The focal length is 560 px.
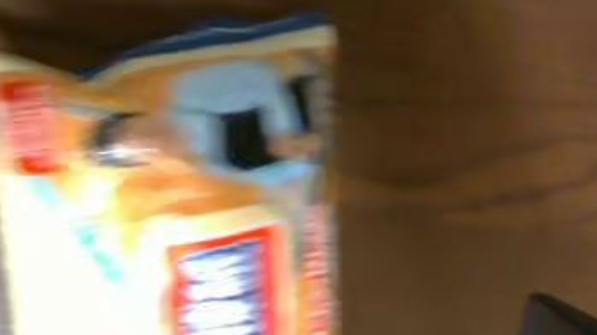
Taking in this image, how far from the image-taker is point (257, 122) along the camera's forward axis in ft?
0.552

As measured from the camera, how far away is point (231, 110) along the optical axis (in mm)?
165

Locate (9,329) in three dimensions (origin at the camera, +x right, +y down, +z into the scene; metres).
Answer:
(-0.103, 0.058, 0.188)

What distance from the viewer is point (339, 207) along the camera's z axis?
24.8 cm

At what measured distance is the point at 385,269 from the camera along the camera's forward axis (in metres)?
0.265

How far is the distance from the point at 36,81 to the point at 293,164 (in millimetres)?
79

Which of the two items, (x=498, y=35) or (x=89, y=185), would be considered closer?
(x=89, y=185)

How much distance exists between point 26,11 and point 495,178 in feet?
0.748

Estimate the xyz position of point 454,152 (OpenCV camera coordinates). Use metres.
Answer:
(0.073, -0.007, 0.276)

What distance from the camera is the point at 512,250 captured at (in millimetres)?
303

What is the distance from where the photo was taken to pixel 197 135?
158 millimetres

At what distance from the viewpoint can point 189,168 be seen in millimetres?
157

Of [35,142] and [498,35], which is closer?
[35,142]

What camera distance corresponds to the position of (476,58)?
0.900 ft

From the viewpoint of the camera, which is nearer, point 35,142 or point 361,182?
point 35,142

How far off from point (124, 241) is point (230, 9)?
0.340 ft

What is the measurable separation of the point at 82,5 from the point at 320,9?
0.315ft

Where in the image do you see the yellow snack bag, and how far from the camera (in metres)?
(165, 241), 0.157 metres
